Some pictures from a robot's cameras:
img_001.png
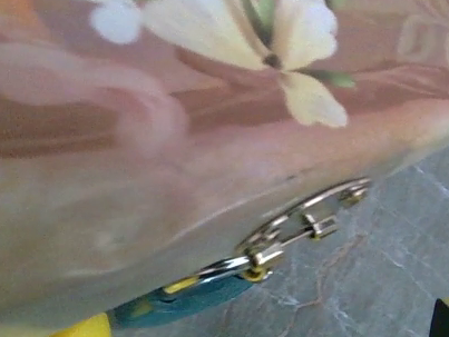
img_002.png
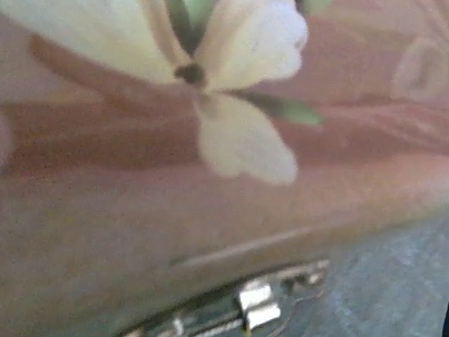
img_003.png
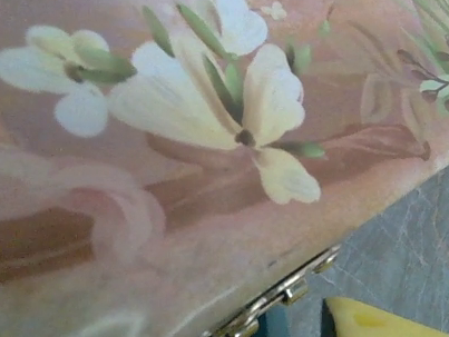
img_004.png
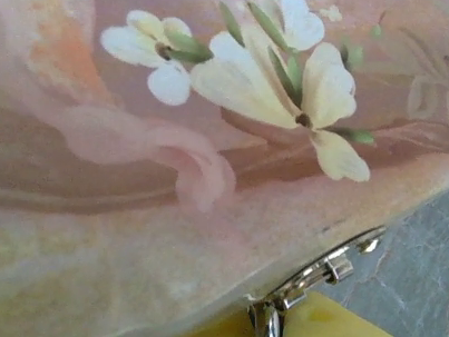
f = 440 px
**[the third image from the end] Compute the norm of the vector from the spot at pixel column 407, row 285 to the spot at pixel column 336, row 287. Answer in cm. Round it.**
About 3 cm.

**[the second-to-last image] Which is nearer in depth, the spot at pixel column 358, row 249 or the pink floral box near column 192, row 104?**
The pink floral box near column 192, row 104.

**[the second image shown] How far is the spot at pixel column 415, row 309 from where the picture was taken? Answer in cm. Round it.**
About 14 cm.

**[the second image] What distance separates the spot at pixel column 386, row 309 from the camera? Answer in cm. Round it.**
About 14 cm.

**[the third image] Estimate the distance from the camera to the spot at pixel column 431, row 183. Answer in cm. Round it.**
About 21 cm.

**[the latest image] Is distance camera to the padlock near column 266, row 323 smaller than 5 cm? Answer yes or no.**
No.

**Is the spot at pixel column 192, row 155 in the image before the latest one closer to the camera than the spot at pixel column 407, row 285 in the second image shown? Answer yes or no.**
Yes.

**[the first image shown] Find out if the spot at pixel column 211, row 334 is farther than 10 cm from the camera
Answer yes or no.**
Yes.

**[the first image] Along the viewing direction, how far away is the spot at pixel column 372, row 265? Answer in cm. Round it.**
About 15 cm.

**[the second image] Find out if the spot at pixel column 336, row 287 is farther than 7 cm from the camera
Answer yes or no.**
Yes.

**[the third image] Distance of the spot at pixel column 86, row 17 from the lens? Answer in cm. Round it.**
About 7 cm.

